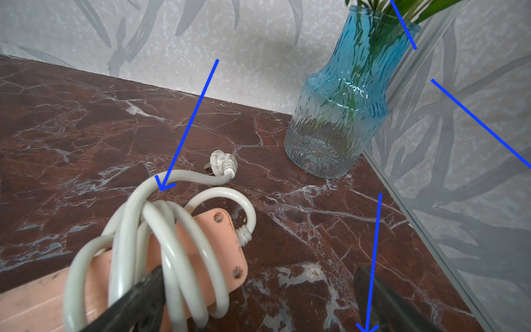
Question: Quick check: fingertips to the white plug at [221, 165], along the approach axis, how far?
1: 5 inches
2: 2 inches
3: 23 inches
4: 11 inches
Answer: 1: 5 inches

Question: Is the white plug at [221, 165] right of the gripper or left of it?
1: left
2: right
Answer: 1: left

